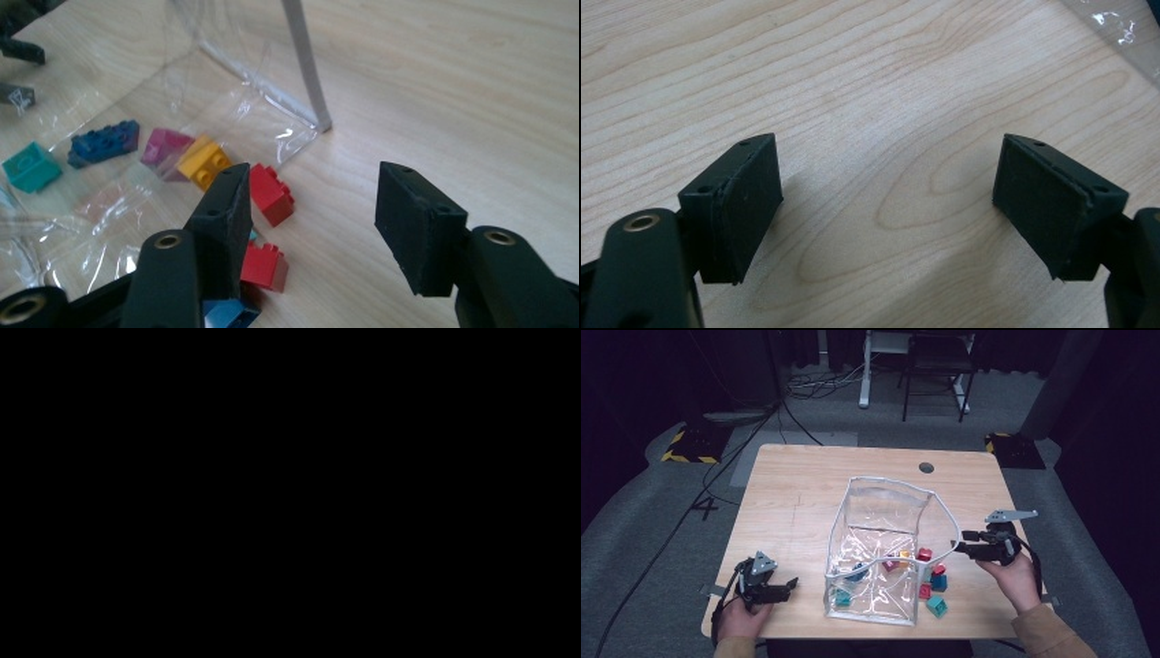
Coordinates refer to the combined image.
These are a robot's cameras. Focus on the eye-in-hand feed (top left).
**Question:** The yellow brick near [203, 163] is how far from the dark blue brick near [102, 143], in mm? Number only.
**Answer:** 126

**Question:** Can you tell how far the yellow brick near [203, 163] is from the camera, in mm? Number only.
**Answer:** 208

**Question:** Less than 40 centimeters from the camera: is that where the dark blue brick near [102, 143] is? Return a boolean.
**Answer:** true

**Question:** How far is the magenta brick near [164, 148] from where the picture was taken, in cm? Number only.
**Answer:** 22.2

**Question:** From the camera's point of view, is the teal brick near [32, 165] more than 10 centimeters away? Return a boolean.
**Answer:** true

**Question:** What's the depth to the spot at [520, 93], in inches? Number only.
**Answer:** 8.8

